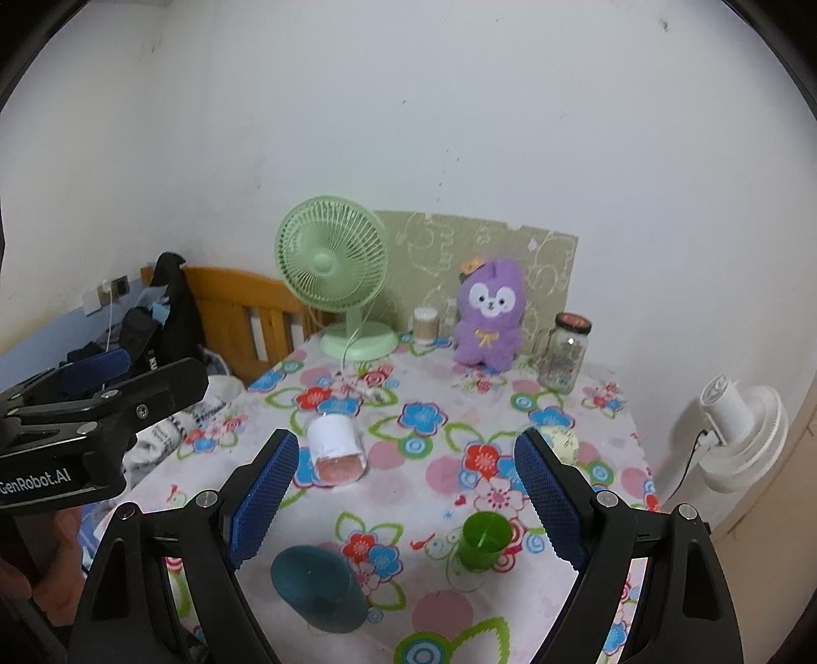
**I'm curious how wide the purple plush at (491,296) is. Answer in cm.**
12.7 cm

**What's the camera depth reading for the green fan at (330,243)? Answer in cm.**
49.4 cm

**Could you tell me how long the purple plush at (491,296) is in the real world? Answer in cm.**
21.4 cm

